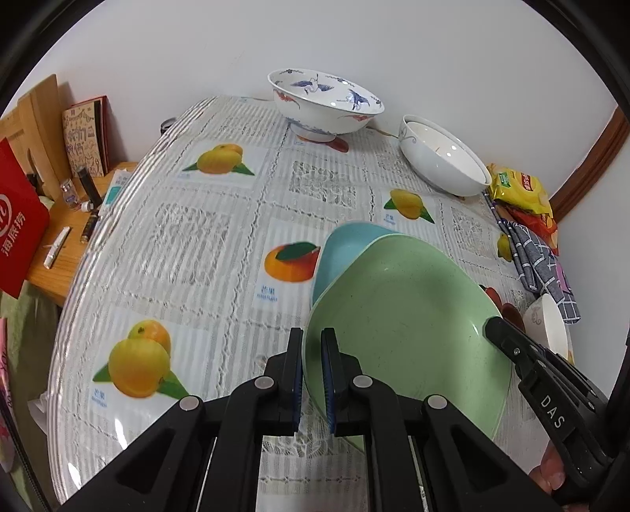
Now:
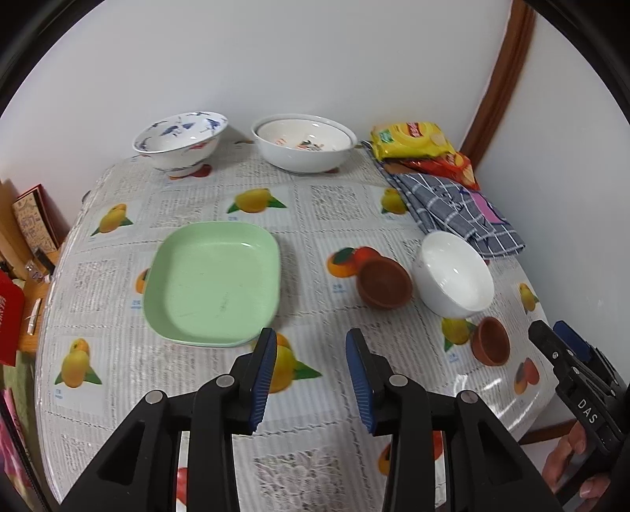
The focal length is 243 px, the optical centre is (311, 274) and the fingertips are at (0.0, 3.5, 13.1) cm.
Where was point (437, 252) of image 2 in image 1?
[547, 313]
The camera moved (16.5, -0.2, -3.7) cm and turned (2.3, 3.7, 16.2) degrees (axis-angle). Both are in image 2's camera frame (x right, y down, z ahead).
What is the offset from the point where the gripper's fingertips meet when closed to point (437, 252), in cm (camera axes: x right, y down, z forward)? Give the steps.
Match in image 1: (547, 313)
Lens distortion: too large to triangulate
Estimated depth ≈ 30.5 cm
Right of the camera ≈ 17.6 cm
Down from the camera ≈ -3.1 cm
From the fingertips = (right, down, depth) - fingertips = (17.6, -3.1, 30.5) - (0.0, 3.5, 13.1) = (17.6, -6.6, 17.4) cm
Between the fingers? no
